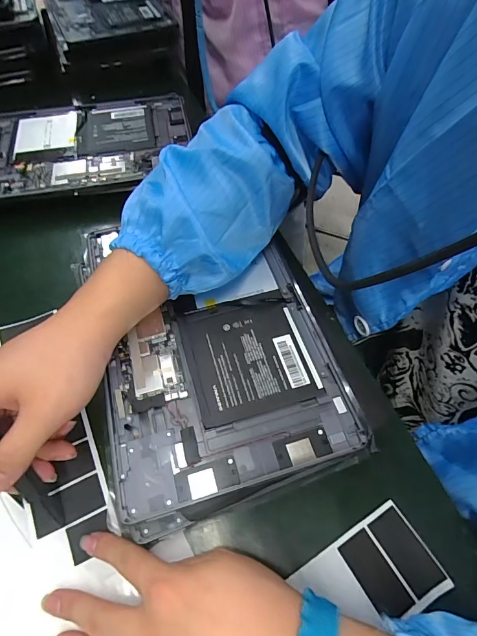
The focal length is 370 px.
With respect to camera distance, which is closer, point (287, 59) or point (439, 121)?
point (439, 121)

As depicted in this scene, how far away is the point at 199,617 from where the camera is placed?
194 mm

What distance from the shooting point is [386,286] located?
0.963 feet

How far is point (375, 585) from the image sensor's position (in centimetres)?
25.0

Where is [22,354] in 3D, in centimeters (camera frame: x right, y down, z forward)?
(-13.2, 2.2, 22.3)

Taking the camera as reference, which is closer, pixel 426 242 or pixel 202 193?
pixel 426 242

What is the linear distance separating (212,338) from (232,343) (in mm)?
16

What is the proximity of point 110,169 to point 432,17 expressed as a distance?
0.343 metres

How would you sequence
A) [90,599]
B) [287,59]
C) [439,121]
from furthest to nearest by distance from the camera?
[287,59]
[90,599]
[439,121]

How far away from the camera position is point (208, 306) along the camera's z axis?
0.312 meters

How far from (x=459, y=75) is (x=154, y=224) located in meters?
0.194

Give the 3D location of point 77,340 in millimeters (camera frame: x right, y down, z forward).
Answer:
(-103, 14, 234)

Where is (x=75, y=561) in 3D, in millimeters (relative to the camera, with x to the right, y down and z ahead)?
(-112, 168, 255)

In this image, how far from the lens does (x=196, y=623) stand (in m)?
0.193

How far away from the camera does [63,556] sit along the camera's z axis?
10.07 inches

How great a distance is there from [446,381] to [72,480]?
0.291 meters

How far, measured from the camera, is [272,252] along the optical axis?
337mm

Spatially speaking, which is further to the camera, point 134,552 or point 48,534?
point 48,534

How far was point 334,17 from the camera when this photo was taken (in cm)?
24.3

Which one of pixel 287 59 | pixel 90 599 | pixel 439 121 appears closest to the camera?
pixel 439 121

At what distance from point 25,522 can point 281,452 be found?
0.191m

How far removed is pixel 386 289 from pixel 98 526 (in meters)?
0.279

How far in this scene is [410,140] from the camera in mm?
221
